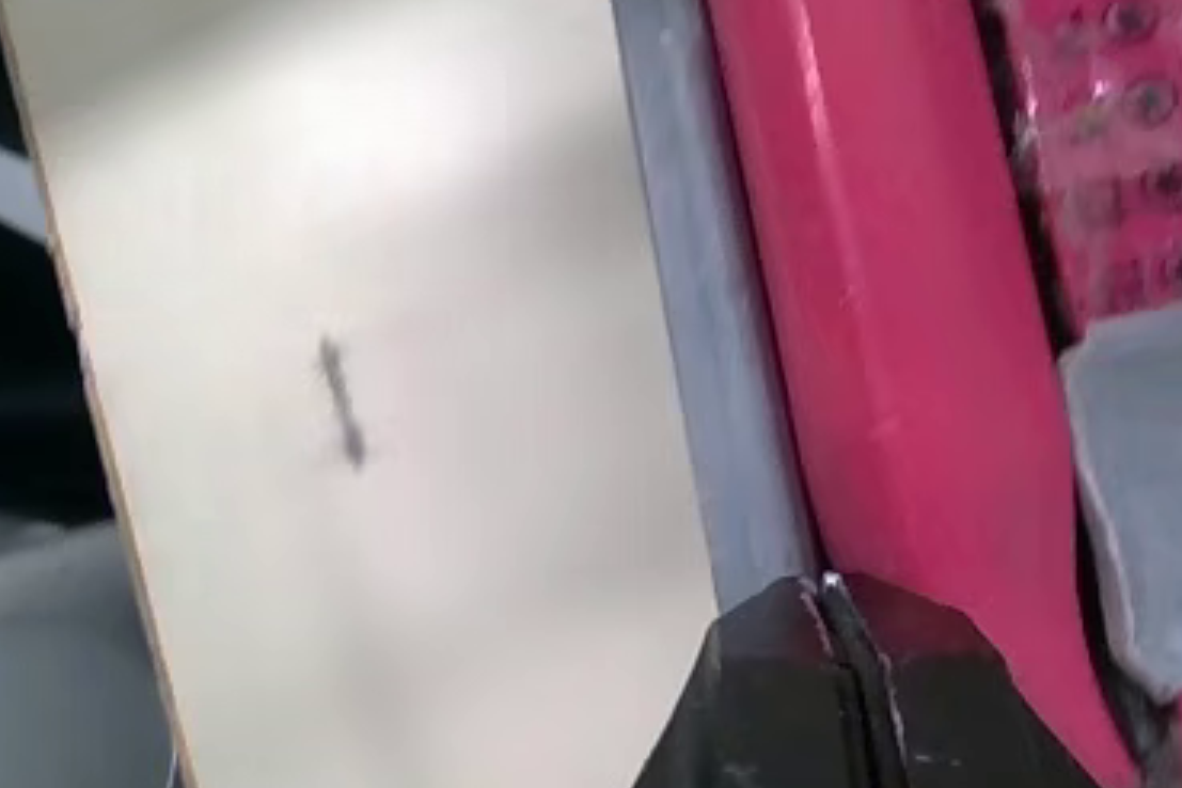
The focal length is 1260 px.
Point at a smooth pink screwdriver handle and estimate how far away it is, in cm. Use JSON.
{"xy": [927, 411], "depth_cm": 10.5}
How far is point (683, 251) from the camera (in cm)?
11.6
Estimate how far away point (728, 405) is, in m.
0.113
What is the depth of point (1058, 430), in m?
0.108
